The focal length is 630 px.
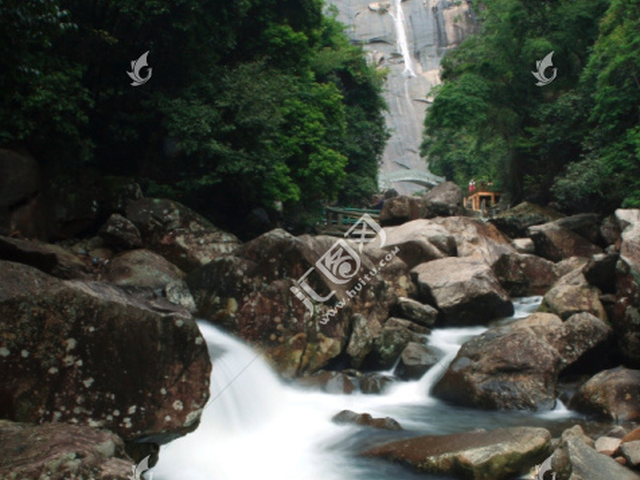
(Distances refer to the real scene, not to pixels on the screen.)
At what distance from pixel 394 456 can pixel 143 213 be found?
33.2 feet

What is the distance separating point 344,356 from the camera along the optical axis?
1064cm

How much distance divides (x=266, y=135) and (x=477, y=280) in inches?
303

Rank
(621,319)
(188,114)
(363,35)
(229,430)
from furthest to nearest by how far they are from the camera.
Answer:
(363,35)
(188,114)
(621,319)
(229,430)

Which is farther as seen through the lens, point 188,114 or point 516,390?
point 188,114

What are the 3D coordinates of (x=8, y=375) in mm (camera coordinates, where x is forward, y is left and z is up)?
(5229, 2543, -1119)

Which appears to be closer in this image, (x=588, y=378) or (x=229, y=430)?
(x=229, y=430)

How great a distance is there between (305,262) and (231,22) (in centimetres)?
1033

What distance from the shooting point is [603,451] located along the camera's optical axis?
6.60m

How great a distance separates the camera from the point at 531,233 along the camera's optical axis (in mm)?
17572

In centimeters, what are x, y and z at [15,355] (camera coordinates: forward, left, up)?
(527, 251, -96)

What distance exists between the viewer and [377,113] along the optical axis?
102ft

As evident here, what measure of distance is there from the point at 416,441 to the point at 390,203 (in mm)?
18109

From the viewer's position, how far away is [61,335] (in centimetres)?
541

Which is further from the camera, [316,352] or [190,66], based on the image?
[190,66]

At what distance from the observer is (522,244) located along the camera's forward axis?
60.2 feet

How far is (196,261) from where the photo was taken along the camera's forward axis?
575 inches

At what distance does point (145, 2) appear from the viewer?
52.2 feet

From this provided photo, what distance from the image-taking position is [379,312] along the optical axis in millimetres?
11966

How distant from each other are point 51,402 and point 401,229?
13830 millimetres

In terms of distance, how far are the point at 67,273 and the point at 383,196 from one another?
32504 mm

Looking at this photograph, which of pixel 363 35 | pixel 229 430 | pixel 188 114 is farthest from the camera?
pixel 363 35

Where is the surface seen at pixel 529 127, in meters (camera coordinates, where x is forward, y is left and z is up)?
(22.50, -7.49, 4.01)
